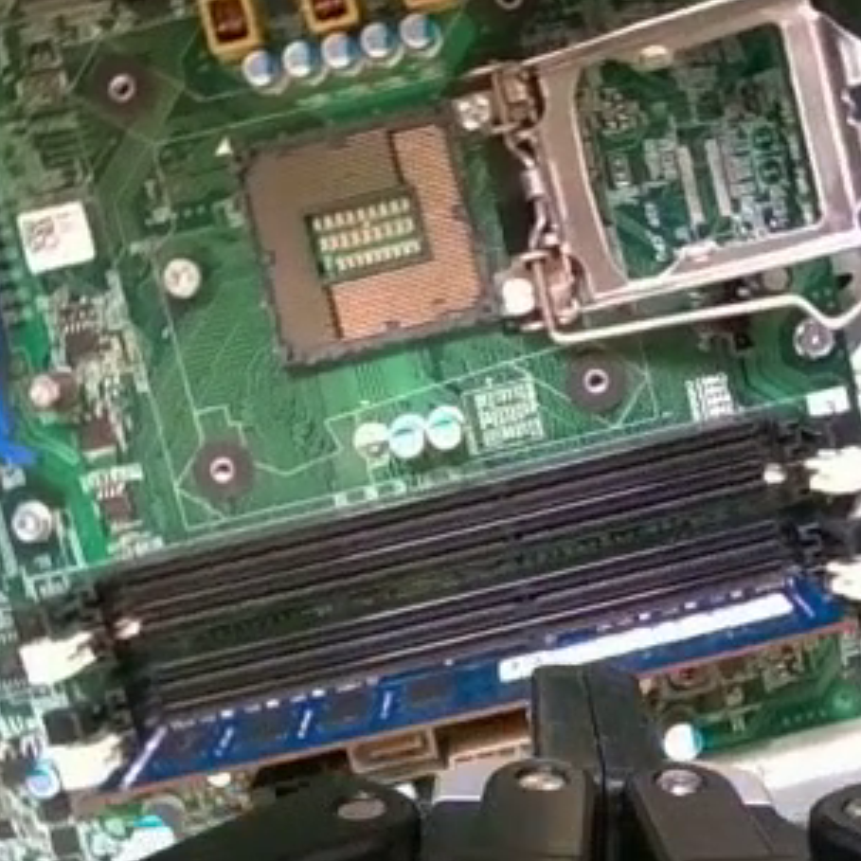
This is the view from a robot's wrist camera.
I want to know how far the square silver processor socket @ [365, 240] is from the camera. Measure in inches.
Roughly 8.5 inches
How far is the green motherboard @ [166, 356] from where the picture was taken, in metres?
Roughly 0.218 metres
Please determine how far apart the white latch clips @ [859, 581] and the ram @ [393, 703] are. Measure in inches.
Roughly 3.5 inches
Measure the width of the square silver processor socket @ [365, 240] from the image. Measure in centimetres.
Roughly 4.0 centimetres
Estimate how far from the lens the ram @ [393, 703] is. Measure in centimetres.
Roughly 20.6 centimetres
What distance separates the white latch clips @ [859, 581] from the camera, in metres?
Roughly 0.207 metres
